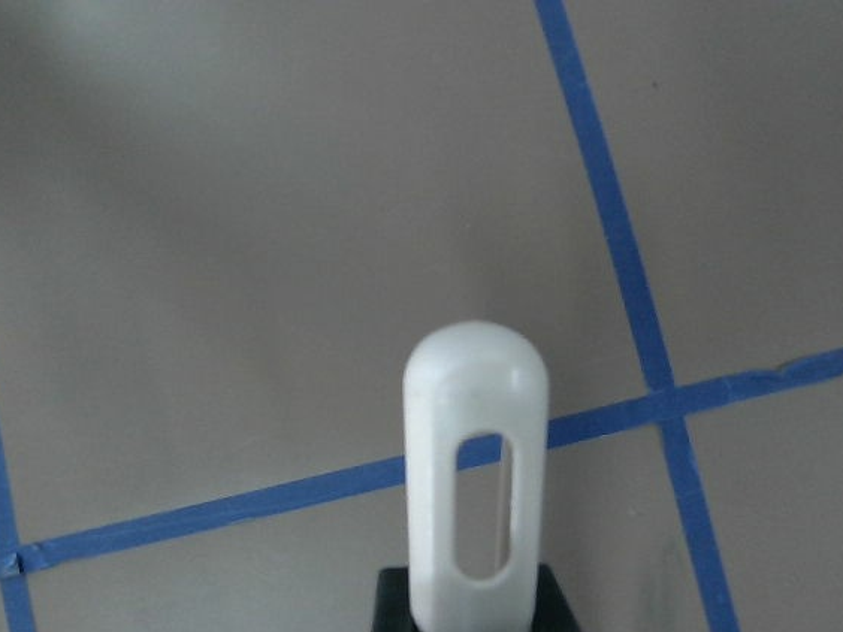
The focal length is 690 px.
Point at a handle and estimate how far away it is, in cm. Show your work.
Pixel: (476, 377)
Edges: (408, 519), (540, 519)
Apparent span = 540 - 408 = 132 px
Actual span ≈ 2.5 cm
Depth = focal length × actual span / apparent span = 690 × 2.5 / 132 = 13.1 cm
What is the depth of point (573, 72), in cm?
25.2
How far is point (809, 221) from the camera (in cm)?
24.4
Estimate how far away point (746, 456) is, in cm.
24.0
